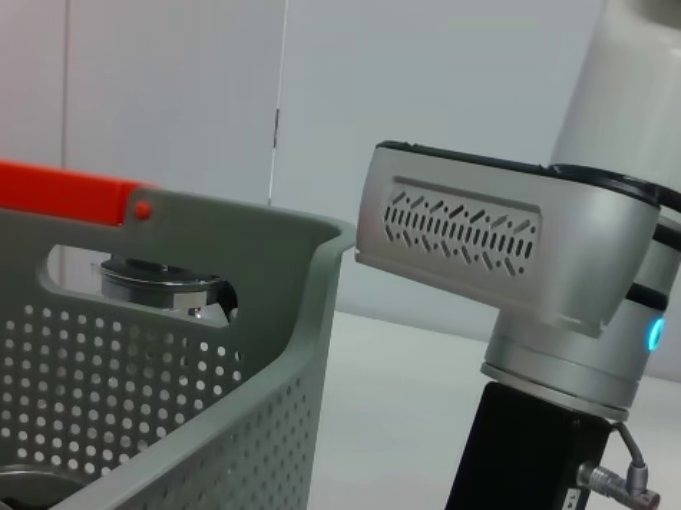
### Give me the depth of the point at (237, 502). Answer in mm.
289 millimetres from the camera.

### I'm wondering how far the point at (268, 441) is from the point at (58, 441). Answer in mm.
Looks like 200 millimetres.

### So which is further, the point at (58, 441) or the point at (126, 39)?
Looks like the point at (126, 39).

